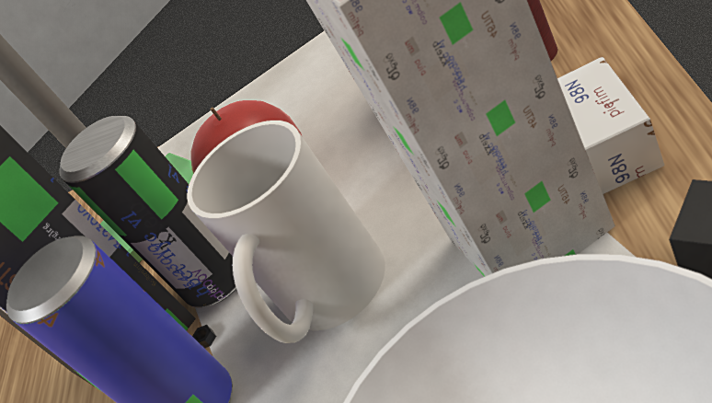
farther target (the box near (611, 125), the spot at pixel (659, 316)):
the box near (611, 125)
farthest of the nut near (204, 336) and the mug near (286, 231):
the nut
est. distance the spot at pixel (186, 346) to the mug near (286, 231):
9 cm
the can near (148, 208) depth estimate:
48 cm
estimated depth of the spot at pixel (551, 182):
40 cm
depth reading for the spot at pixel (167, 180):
49 cm
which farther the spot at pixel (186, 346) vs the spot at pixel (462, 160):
the spot at pixel (186, 346)
